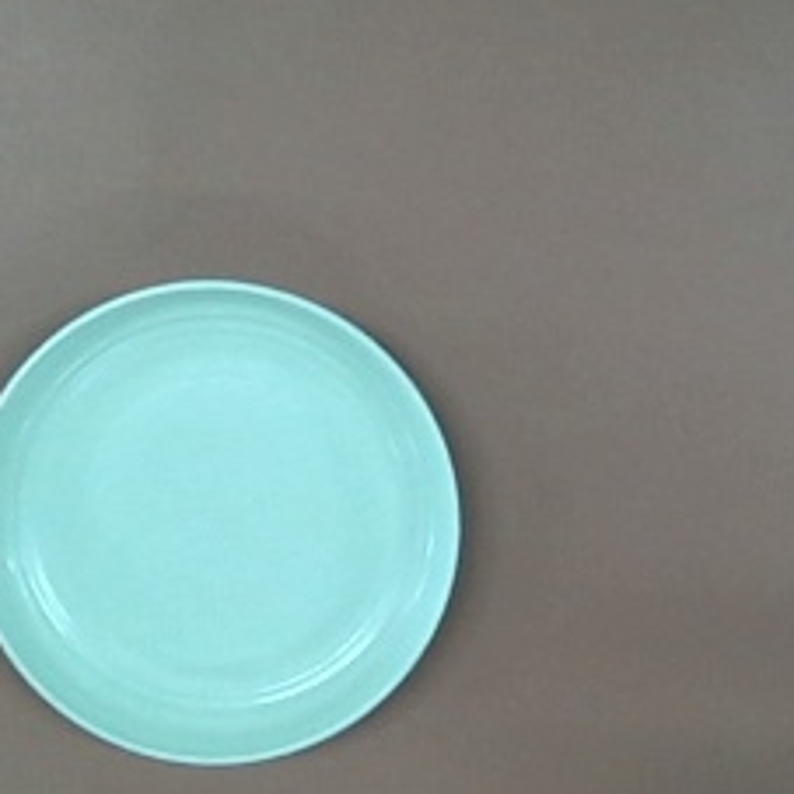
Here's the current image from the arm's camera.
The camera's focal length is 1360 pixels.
The physical width of the pale mint-green round plate comes out to 20.0cm.
The camera depth at the pale mint-green round plate is 56.7cm.
